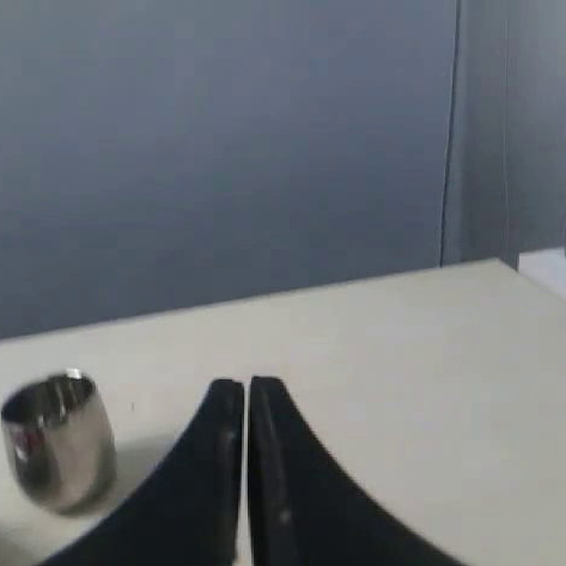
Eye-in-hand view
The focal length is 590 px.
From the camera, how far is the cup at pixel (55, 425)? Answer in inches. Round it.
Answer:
Maybe 16 in.
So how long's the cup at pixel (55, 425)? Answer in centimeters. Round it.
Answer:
I make the cup at pixel (55, 425) about 10 cm.
